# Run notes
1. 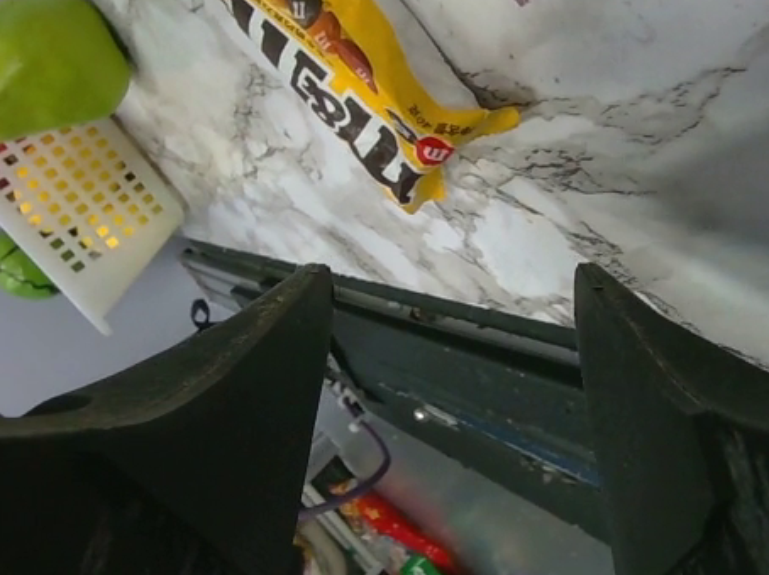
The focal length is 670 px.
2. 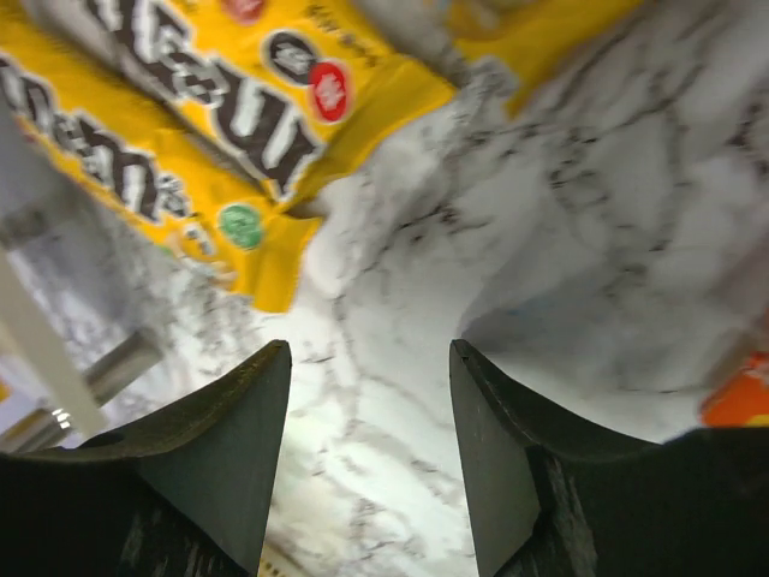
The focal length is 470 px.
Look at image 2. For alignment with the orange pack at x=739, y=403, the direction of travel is right.
